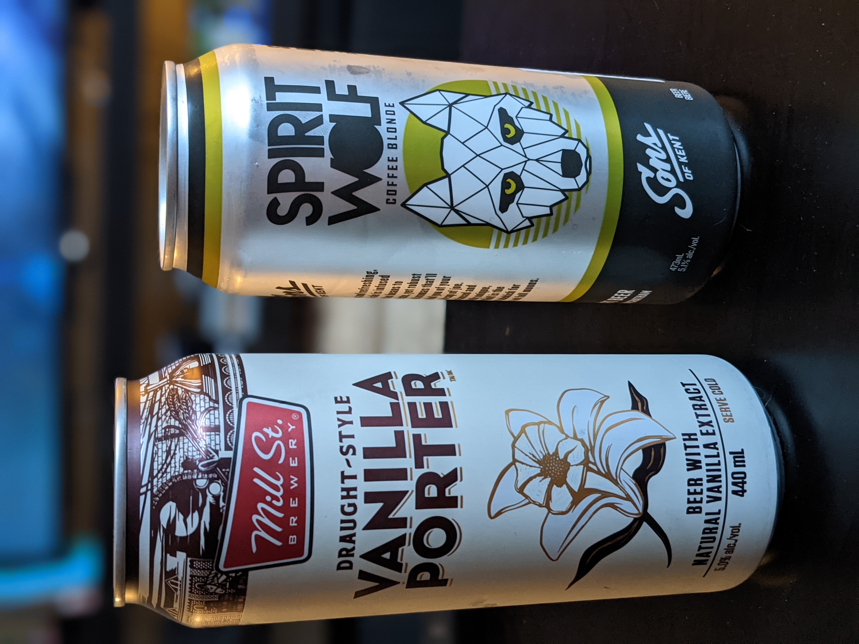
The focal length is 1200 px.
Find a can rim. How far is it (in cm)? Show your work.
Location: (120, 488)
Edges: (118, 604), (120, 378)
Size in the image = √((120 − 118)² + (604 − 378)²) = 226 px
Physical size ≈ 5.5 cm
Depth = focal length × physical size / size in the image = 1200 × 5.5 / 226 = 29.2 cm
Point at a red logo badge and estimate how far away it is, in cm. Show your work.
Location: (269, 487)
Edges: (262, 566), (277, 401)
Size in the image = √((277 − 262)² + (566 − 401)²) = 166 px
Physical size ≈ 4.1 cm
Depth = focal length × physical size / size in the image = 1200 × 4.1 / 166 = 29.6 cm
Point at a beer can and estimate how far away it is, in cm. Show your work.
Location: (434, 483)
Edges: (119, 493), (779, 472)
Size in the image = √((779 − 119)² + (493 − 472)²) = 660 px
Physical size ≈ 16.9 cm
Depth = focal length × physical size / size in the image = 1200 × 16.9 / 660 = 30.7 cm
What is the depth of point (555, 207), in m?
0.325
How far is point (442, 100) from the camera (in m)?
0.322
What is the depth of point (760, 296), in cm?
33.9
